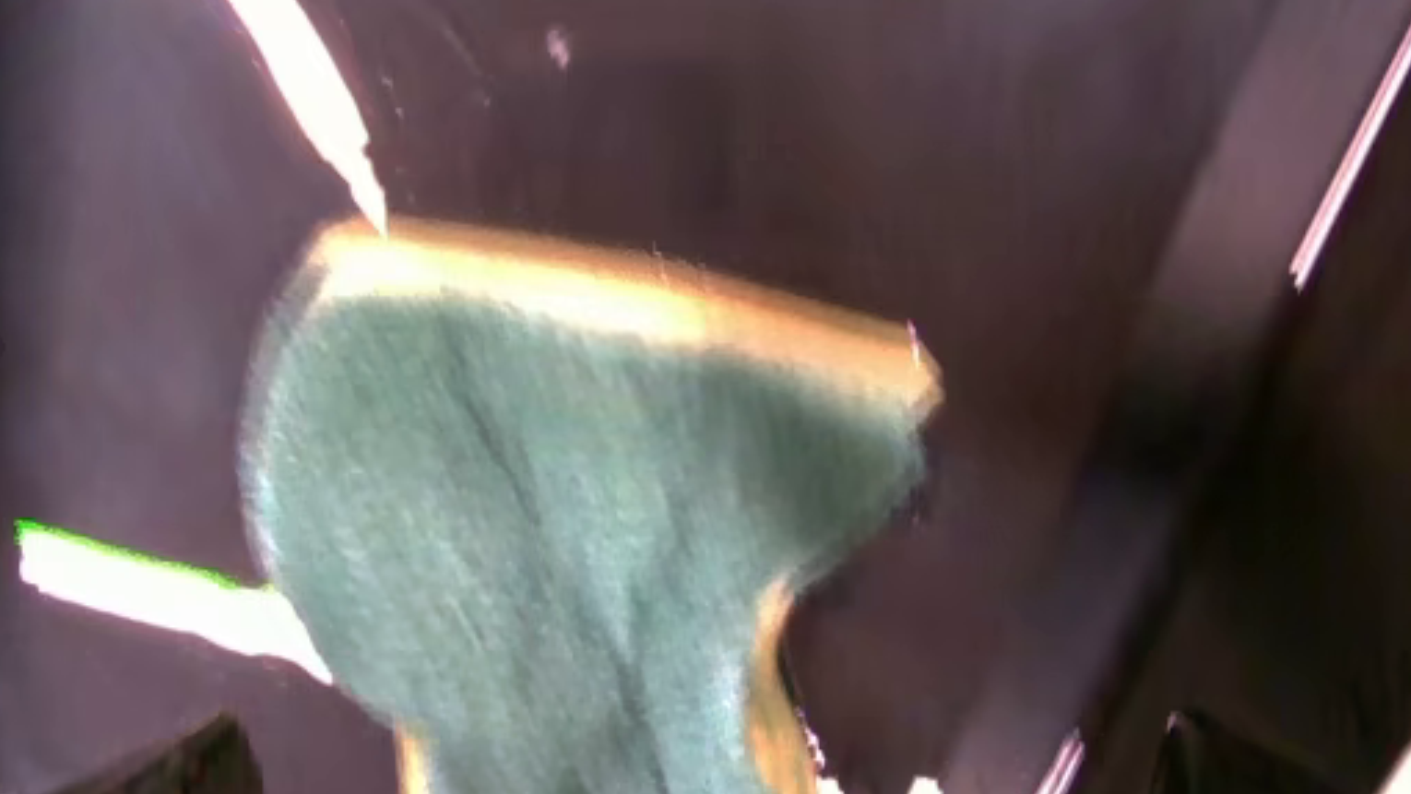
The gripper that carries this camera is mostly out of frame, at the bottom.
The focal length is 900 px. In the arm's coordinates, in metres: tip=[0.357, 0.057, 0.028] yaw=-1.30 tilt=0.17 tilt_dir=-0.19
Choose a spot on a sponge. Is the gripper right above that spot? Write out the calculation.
Sponge: pixel (579, 444)
Going straight down, the gripper lands at: (694, 722)
Offset right in the picture ≈ -0.012 m
Offset up in the picture ≈ 0.033 m
Picture right, in the arm's axes = (cos(yaw), sin(yaw)) = (cos(-1.30), sin(-1.30)) = (0.267, -0.964)
Picture up, in the arm's axes = (-sin(yaw), cos(yaw)) = (0.964, 0.267)
Move = offset right × picture right + offset up × picture up = -0.012 × (0.267, -0.964) + 0.033 × (0.964, 0.267) = (0.029, 0.020) m
New position = tip + move = (0.357, 0.057) + (0.029, 0.020) = (0.386, 0.077) m
Distance to move = √(0.029² + 0.020²) = 0.035 m
Lined up (within 0.02 m)? 0.035 ≥ 0.02, so no
